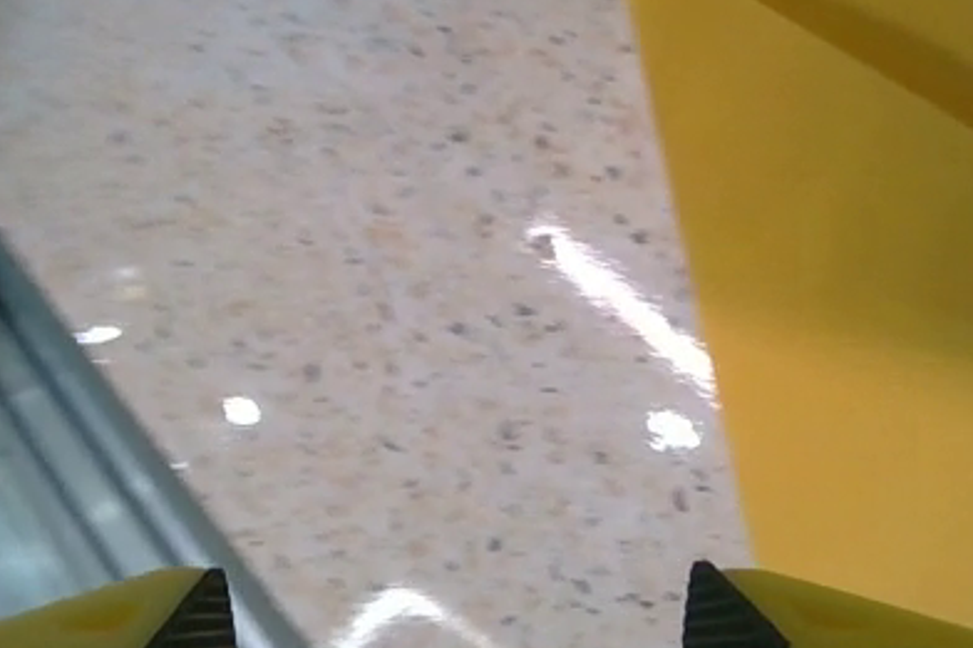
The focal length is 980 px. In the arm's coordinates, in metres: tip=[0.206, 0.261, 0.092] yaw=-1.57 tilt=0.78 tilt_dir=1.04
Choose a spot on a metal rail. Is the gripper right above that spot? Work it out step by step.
Metal rail: at (21, 418)
Going straight down, the gripper lands at: (777, 438)
Gap right in the image ~ -0.275 m
Gap up in the image ~ -0.045 m (measured parallel to the ground, though from here the point appears above the landing spot)
Image right, in the arm's axes = (cos(yaw), sin(yaw)) = (cos(-1.57), sin(-1.57)) = (0.001, -1.000)
Image up, in the arm's axes = (-sin(yaw), cos(yaw)) = (1.000, 0.001)
Move = gap right * image right + gap up * image up = -0.275 * (0.001, -1.000) + (-0.045) * (1.000, 0.001) = (-0.045, 0.275) m
Target = tip + move = (0.206, 0.261) + (-0.045, 0.275) = (0.161, 0.536) m
Length of the move = sqrt((-0.045)**2 + 0.275**2) = 0.279 m
Lined up (within 0.02 m)? 0.279 >= 0.02, so no
